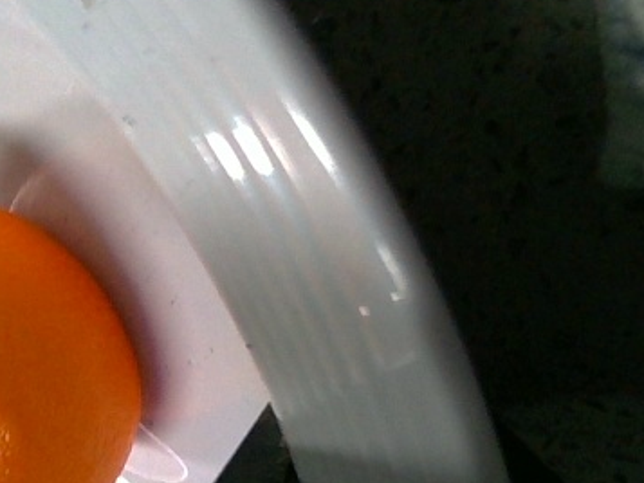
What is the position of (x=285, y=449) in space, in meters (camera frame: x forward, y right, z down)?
(0.081, -0.004, 0.024)

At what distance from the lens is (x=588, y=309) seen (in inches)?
3.34

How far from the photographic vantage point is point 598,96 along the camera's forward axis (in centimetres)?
7.2

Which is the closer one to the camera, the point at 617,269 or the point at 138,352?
the point at 617,269

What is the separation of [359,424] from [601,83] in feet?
0.132

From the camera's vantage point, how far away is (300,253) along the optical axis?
0.060 metres

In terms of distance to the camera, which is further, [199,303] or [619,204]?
[199,303]

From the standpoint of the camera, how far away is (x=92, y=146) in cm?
11.5

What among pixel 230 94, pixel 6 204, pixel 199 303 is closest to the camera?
pixel 230 94

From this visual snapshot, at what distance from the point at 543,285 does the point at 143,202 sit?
0.203 ft

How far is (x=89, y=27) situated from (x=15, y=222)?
0.077m

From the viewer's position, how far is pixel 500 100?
0.257ft

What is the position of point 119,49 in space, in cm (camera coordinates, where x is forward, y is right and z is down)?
(6.2, -1.8, -1.7)

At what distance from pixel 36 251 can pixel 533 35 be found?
0.091 m

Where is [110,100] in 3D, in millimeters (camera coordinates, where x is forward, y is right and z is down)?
(66, -20, -13)

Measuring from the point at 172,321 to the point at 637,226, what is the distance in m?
0.077

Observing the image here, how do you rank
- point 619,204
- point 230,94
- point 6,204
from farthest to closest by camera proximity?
point 6,204 > point 619,204 > point 230,94

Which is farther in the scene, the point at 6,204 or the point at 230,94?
the point at 6,204

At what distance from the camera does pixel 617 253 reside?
0.080 m

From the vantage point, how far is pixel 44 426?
0.370ft

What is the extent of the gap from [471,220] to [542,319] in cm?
1.5

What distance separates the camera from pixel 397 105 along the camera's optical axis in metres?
0.086

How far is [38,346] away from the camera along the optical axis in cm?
11.5
